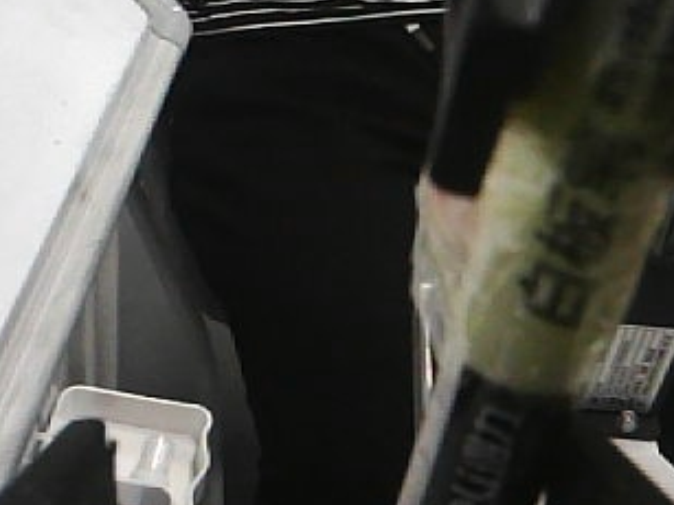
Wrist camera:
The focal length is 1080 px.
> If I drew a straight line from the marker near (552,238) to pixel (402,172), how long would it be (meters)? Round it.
Approx. 0.82m.
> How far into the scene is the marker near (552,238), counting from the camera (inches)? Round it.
Approx. 4in.
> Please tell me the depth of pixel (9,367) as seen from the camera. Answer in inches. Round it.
Approx. 12in.
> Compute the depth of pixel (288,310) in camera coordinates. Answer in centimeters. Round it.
Approx. 84cm.
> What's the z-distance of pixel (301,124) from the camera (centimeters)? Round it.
Approx. 91cm.
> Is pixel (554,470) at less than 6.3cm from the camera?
No.
